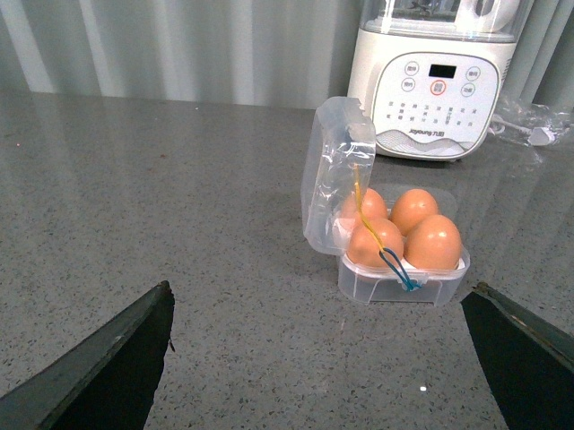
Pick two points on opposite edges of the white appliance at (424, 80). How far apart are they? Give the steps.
Physical size ≈ 19.5 cm
Endpoints: (350, 80), (503, 80)
Size in pixels = 503 − 350 = 153 px
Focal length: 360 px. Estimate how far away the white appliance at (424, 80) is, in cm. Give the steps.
Depth = focal length × physical size / size in pixels = 360 × 19.5 / 153 = 45.9 cm
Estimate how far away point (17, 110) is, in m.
0.642
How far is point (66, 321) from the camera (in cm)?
25.0
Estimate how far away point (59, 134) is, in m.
0.550
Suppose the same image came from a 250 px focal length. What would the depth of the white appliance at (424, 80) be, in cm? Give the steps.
Depth = focal length × physical size / size in pixels = 250 × 19.5 / 153 = 31.9 cm
